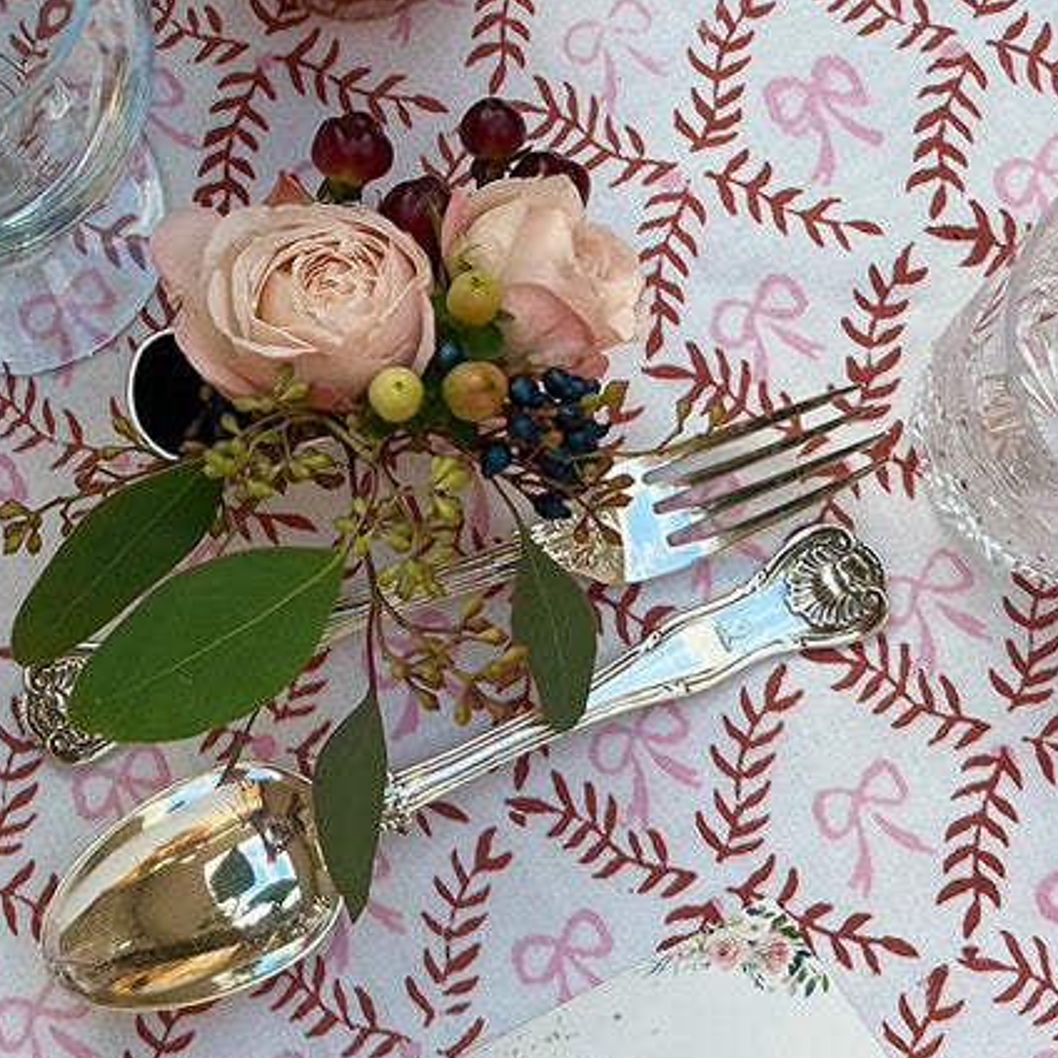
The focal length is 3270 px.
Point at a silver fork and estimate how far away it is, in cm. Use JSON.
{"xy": [600, 552], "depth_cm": 60.9}
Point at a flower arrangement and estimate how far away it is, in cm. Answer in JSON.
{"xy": [380, 422], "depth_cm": 56.0}
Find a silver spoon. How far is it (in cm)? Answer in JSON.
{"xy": [263, 839], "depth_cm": 60.1}
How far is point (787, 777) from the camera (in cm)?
61.0
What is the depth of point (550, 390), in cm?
55.9
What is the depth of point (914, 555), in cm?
61.6
